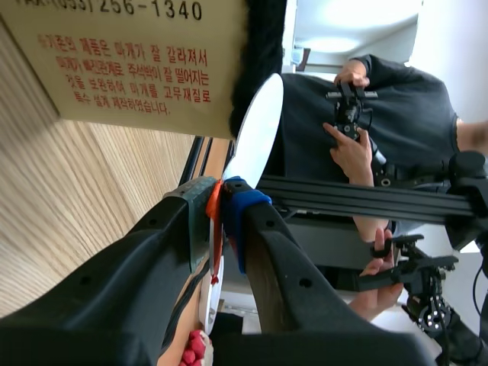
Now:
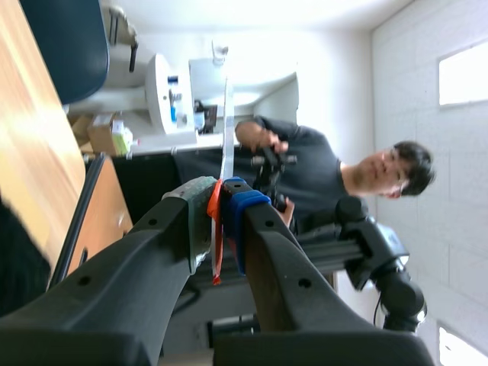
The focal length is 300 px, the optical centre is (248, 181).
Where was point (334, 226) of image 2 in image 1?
[442, 179]
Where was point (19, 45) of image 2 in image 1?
out of view
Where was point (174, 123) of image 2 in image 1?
hidden
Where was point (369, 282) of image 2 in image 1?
[473, 244]
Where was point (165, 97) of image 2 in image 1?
hidden
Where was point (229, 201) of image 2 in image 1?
on the gripper
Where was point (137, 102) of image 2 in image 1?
hidden
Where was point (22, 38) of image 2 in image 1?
out of view
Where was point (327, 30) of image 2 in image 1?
out of view
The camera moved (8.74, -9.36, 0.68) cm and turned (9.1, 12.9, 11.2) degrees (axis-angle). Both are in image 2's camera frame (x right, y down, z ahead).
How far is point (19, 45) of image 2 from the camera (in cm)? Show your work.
Same point in image 1: out of view, so can't triangulate
Depth ≈ 36.2 cm
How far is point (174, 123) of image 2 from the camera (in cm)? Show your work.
Same point in image 1: hidden, so can't triangulate
Depth ≈ 247.1 cm
